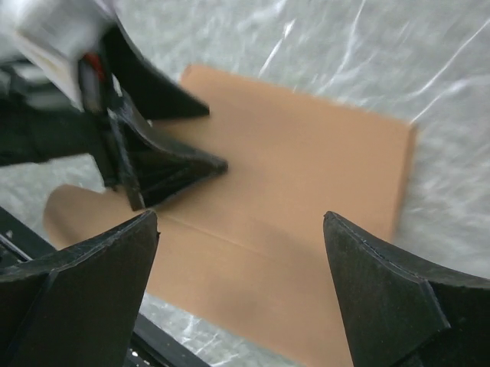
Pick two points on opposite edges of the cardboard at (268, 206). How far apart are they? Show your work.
Actual span ≈ 24.0 cm
Opposite edges: (233, 332), (300, 95)
Apparent span = sqrt((300 - 233)^2 + (332 - 95)^2) = 246 px
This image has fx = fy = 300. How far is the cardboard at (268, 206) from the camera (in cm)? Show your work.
Distance = focal length * actual span / apparent span = 300 * 24.0 / 246 = 29.3 cm
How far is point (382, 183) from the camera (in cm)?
28.3
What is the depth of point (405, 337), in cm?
7.0
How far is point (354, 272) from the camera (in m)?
0.104
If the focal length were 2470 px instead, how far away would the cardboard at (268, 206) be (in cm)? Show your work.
Distance = focal length * actual span / apparent span = 2470 * 24.0 / 246 = 241.0 cm
